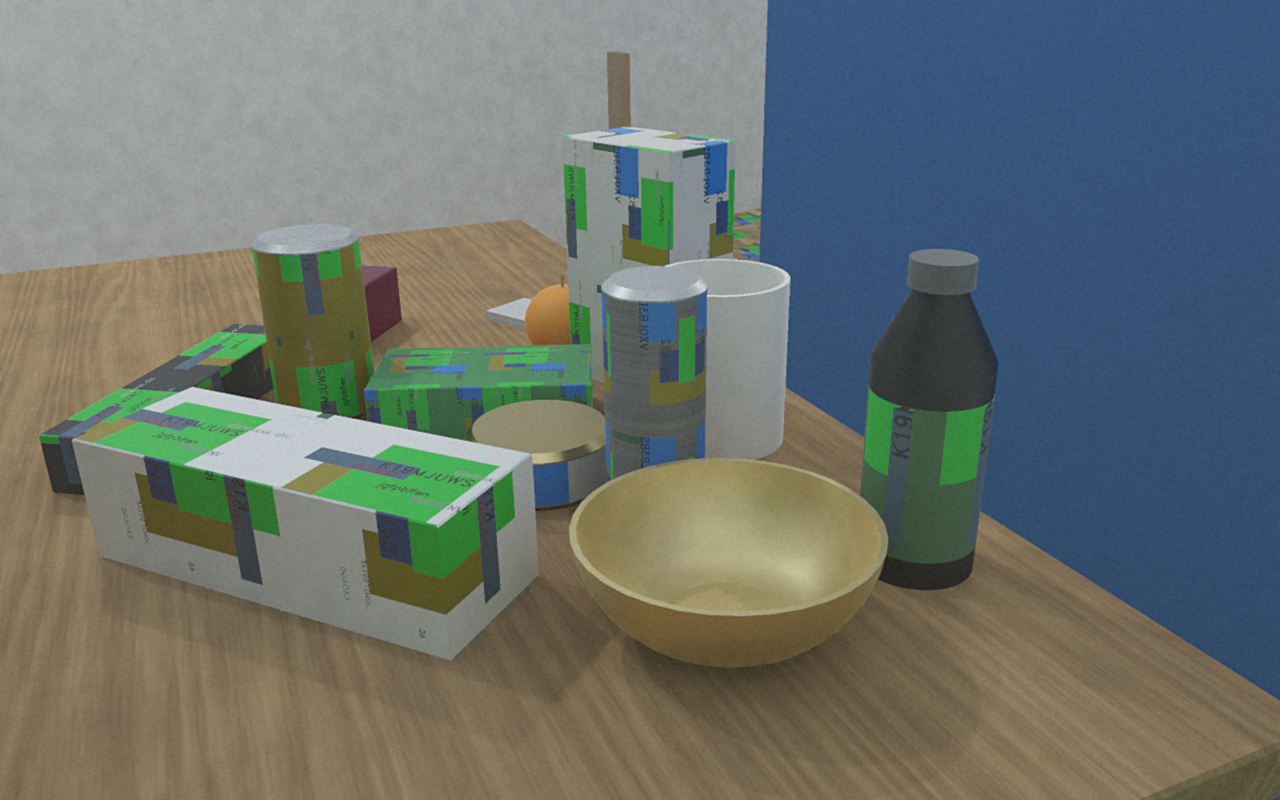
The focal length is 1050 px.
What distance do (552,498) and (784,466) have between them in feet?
0.44

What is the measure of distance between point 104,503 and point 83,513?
77 mm

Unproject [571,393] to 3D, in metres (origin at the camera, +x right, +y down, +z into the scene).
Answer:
(-0.043, -0.004, 0.650)

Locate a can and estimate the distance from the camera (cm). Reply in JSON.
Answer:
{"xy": [654, 367], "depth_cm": 51.3}

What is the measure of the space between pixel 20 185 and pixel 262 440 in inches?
122.97

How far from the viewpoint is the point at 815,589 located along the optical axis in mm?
484

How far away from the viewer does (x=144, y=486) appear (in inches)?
19.77

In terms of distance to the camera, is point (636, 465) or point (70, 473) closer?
point (636, 465)

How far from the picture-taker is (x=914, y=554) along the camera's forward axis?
0.49 meters

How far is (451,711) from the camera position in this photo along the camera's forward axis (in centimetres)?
42.3

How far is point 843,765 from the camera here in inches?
15.43

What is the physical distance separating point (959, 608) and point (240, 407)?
375 millimetres

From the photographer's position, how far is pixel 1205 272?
2.654 ft

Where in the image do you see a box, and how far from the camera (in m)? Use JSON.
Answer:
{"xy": [316, 514], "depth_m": 0.457}

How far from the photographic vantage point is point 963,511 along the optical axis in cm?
48.9

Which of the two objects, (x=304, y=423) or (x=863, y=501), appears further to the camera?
(x=304, y=423)

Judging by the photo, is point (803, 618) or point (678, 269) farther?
point (678, 269)

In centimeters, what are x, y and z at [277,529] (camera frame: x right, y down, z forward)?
(-16.3, 5.8, 47.2)

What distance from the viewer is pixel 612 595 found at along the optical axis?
0.42 meters
